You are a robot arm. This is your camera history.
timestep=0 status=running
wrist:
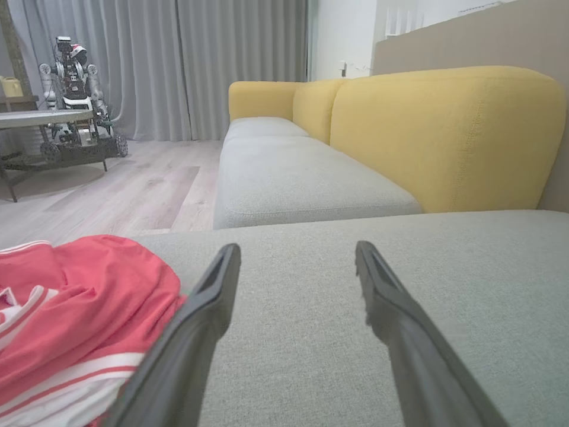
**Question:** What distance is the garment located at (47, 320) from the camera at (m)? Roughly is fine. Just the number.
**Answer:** 0.2

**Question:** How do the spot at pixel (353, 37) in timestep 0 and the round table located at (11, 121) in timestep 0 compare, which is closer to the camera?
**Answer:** round table located at (11, 121) in timestep 0

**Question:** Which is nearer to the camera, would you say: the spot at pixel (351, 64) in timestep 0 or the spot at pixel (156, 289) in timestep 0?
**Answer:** spot at pixel (156, 289) in timestep 0

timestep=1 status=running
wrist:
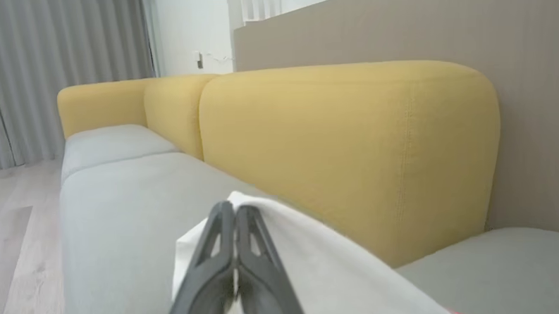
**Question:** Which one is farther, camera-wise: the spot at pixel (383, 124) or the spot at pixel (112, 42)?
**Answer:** spot at pixel (112, 42)

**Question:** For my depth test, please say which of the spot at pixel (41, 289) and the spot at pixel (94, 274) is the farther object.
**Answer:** spot at pixel (41, 289)

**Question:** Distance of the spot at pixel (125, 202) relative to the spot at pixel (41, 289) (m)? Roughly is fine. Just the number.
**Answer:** 0.6

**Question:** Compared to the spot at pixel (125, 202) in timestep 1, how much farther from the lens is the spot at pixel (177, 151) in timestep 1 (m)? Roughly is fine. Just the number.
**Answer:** 0.8

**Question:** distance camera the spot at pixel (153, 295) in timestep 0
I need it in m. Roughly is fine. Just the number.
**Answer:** 0.3

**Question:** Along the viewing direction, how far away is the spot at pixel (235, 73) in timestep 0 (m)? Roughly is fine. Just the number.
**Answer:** 3.5

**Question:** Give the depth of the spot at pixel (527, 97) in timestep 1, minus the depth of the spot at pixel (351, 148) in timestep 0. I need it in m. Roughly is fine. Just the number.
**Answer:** -0.6

